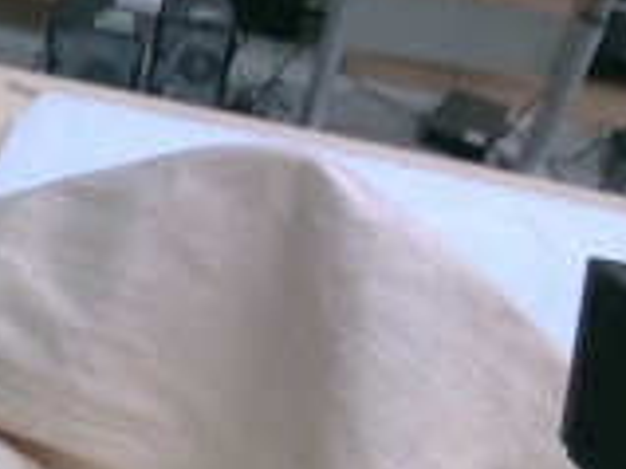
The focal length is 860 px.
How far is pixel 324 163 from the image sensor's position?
0.22 m

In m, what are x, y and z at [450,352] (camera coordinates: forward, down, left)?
(0.207, 0.028, -0.031)

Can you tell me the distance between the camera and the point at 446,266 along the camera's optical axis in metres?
0.22

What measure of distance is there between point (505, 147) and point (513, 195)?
2052 mm

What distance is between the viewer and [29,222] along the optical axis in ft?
0.68

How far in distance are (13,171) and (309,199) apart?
190mm

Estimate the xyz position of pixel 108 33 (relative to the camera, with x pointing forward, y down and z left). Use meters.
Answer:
(1.468, -0.351, 0.360)

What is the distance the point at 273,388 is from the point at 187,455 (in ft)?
0.10

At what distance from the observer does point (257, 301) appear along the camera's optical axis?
21.5cm

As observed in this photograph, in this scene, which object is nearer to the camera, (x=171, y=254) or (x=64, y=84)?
(x=171, y=254)

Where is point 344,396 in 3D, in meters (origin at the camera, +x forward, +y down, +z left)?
(0.195, 0.036, -0.006)

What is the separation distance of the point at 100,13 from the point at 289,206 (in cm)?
144.0

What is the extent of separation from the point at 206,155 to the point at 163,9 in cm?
154.3

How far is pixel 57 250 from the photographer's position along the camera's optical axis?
0.672 ft

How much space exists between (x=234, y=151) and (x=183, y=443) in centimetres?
7.5

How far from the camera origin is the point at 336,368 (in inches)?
7.76

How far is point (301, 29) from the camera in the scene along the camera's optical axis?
2829mm

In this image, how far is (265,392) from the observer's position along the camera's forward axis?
208 millimetres

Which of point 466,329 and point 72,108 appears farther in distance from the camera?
point 72,108

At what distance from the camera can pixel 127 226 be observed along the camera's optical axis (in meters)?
0.21

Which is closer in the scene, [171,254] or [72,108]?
[171,254]
